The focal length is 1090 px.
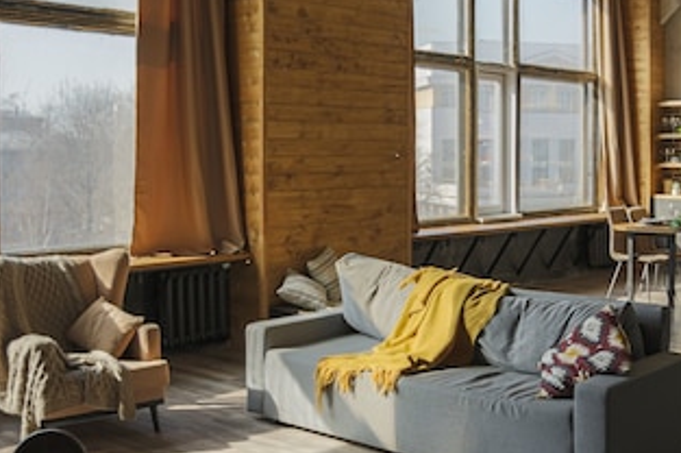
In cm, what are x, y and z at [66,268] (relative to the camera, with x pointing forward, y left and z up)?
(636, 155, -25)

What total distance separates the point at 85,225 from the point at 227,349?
4.52 feet

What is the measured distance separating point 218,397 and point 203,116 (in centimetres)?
250

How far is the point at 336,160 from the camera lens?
888 centimetres

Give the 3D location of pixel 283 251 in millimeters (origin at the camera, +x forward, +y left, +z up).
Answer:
(8479, 430, -196)

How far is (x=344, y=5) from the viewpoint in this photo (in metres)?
8.89

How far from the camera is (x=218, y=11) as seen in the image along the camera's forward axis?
8383 millimetres

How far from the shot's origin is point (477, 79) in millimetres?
11466

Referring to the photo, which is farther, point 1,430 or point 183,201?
point 183,201

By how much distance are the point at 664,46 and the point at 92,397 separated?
9876 millimetres

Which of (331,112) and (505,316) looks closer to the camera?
(505,316)

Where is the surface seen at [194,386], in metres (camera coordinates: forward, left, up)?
(7.06, 0.93, -1.03)

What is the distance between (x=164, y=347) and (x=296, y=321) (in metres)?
2.28

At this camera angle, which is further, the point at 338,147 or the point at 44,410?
the point at 338,147

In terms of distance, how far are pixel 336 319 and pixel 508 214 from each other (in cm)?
593

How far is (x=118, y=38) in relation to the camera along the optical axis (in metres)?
8.19

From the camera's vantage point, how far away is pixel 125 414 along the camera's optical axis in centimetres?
561

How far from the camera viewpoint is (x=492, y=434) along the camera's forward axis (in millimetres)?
4748

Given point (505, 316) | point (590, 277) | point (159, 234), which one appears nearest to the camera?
point (505, 316)

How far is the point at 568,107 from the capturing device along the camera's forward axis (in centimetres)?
1286

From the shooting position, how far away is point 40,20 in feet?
25.3

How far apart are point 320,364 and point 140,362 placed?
3.27 ft

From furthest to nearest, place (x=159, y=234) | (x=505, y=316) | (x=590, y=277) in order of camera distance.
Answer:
1. (x=590, y=277)
2. (x=159, y=234)
3. (x=505, y=316)
